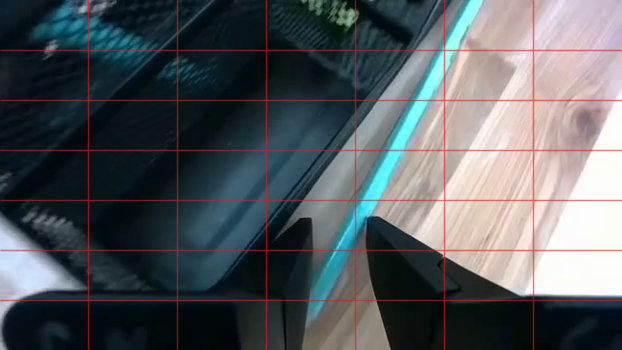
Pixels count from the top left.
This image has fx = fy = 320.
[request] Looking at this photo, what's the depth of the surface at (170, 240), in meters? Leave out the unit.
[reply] 0.102
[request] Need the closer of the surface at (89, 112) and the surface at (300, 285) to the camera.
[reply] surface at (300, 285)
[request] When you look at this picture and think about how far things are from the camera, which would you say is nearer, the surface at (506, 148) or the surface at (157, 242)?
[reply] surface at (157, 242)
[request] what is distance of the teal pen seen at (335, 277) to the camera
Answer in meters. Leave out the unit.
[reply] 0.105
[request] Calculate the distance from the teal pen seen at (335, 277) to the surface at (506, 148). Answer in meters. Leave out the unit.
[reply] 0.086
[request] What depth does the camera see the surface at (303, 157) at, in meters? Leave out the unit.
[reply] 0.115
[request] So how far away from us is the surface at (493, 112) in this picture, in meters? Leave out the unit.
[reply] 0.129
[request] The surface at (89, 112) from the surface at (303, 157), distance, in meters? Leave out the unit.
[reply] 0.078
